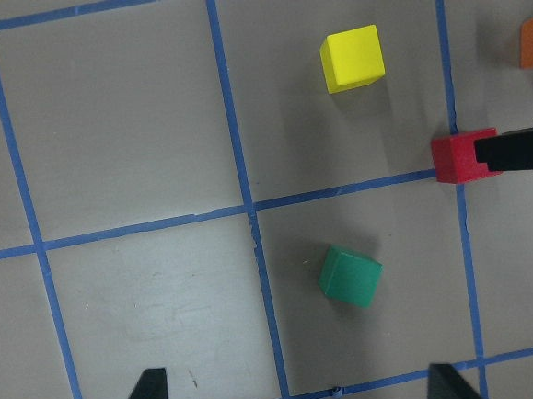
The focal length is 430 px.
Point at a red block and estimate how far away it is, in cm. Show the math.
Location: (454, 152)
Endpoints: (462, 133), (471, 180)
Apparent size = √((471 - 462)² + (180 - 133)²) = 48 px
Real size ≈ 4.9 cm
Depth = focal length × real size / apparent size = 430 × 4.9 / 48 = 43.9 cm
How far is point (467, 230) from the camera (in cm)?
49.5
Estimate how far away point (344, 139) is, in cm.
47.5
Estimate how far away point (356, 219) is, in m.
0.487
